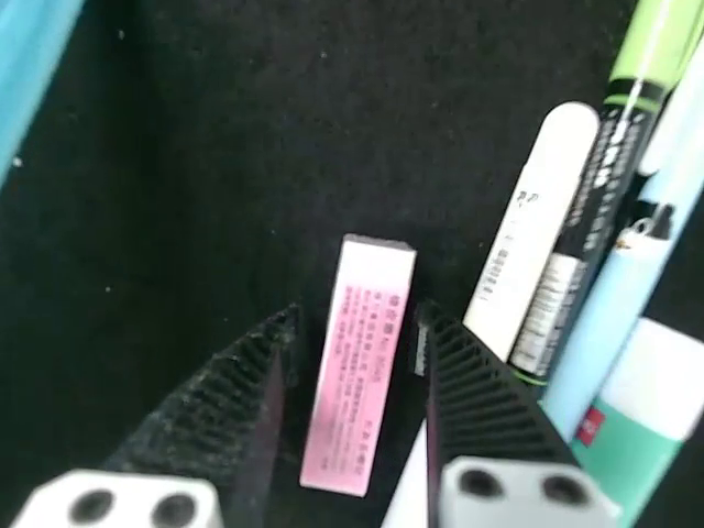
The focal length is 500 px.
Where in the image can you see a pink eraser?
(363, 364)

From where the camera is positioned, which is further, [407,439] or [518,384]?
[407,439]

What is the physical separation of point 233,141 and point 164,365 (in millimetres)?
63

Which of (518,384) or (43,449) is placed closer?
(518,384)

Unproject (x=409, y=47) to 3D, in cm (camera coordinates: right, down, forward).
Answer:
(1.5, -5.0, 11.8)

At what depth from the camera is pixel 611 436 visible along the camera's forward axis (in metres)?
0.116

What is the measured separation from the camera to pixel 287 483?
140 mm

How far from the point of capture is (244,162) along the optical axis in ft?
0.408

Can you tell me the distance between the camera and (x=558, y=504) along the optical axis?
0.073 metres

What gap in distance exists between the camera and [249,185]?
125 millimetres

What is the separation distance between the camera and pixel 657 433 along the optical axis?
0.366ft

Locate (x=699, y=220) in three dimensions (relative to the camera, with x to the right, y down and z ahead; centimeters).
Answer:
(8.6, -1.0, 12.2)

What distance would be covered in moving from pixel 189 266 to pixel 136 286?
1.5 cm

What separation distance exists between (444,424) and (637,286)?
0.058m

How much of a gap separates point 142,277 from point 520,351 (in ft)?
0.320

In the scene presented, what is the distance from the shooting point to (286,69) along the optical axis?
120mm

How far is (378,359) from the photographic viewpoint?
0.373 ft
